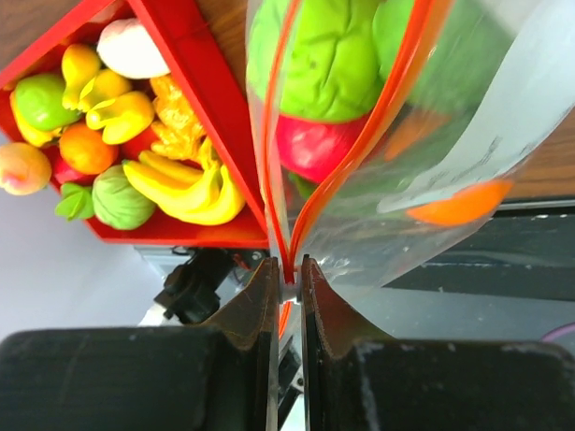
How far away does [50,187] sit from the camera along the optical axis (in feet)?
2.253

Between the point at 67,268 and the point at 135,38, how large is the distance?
0.525 metres

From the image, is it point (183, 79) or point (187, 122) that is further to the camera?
point (187, 122)

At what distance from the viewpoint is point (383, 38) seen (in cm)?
21.6

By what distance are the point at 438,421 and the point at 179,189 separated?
474 mm

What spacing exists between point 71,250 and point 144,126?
1.293 feet

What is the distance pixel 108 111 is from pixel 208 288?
0.287 meters

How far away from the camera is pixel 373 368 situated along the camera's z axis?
0.102 feet

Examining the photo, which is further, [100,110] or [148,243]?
[148,243]

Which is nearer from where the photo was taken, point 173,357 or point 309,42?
point 173,357

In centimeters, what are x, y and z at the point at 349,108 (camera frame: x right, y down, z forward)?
(3.9, -6.7, 23.0)

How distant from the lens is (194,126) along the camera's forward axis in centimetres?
43.9

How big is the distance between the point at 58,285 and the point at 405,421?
80.6 cm

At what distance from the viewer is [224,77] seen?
374 mm

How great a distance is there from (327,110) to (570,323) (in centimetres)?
36.9

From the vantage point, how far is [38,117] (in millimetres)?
491

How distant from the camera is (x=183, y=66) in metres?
0.321

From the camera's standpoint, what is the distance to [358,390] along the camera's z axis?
0.109 ft

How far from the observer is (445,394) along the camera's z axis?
0.030 metres

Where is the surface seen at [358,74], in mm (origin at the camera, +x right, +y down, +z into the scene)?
(43, -85, 222)

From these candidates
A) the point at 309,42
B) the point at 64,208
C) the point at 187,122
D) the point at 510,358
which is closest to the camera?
the point at 510,358

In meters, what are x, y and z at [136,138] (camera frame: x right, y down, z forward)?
(-0.218, -0.110, 0.533)

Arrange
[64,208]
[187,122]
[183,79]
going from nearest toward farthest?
[183,79] → [187,122] → [64,208]
